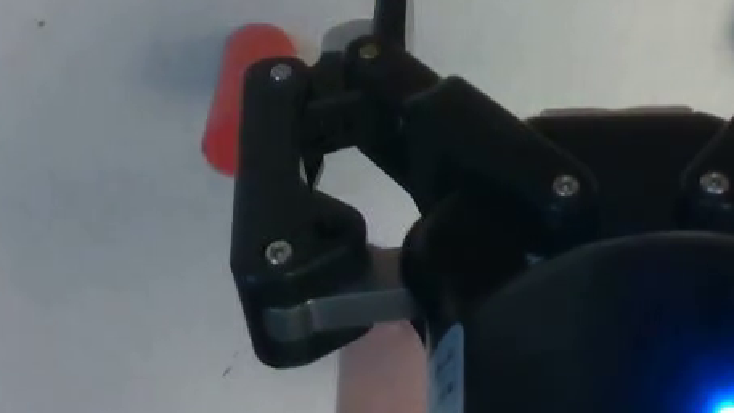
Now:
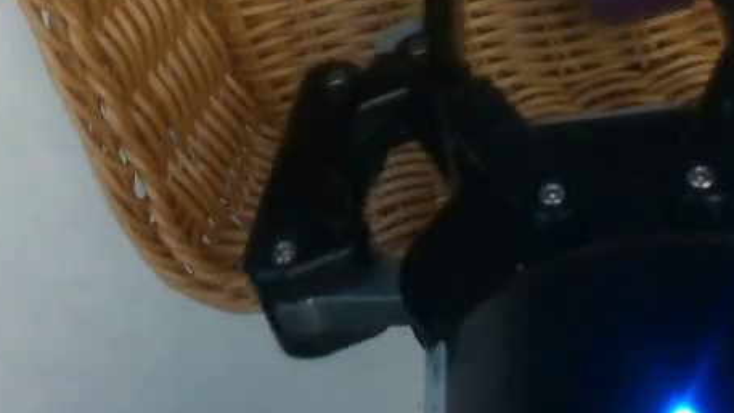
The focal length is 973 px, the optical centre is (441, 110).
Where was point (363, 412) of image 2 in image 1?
out of view
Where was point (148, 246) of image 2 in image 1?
out of view
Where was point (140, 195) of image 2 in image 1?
out of view
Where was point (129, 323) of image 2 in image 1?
out of view
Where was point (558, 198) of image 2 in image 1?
moved
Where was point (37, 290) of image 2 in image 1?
out of view
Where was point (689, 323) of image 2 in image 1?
on the gripper
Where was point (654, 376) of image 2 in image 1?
on the gripper
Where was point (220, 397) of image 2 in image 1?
out of view
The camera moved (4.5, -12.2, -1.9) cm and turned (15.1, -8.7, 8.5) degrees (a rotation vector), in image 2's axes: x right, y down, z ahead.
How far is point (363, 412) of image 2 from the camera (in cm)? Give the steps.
Match in image 1: out of view, so can't triangulate
Estimated depth ≈ 37.4 cm
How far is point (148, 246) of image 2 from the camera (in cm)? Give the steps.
Match in image 1: out of view, so can't triangulate
Estimated depth ≈ 27.0 cm
